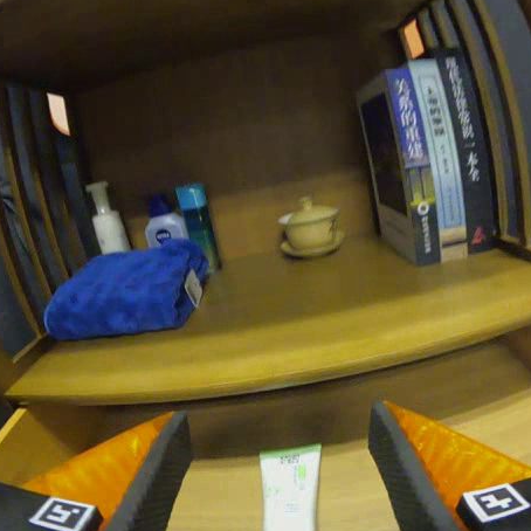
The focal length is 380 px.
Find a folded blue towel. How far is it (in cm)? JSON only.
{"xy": [128, 291], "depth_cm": 38.5}
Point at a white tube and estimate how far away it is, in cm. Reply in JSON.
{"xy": [290, 504], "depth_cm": 26.2}
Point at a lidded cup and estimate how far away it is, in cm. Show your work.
Pixel: (311, 227)
Edge pixels: (281, 228), (340, 228)
Size in the image = 340 - 281 = 59 px
Actual size ≈ 8.5 cm
Depth = focal length · actual size / size in the image = 380 · 8.5 / 59 = 54.7 cm
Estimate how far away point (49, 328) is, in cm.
38.5
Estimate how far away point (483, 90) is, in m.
0.351
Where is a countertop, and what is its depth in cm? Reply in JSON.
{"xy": [324, 323], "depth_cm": 34.2}
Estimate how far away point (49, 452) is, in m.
0.291
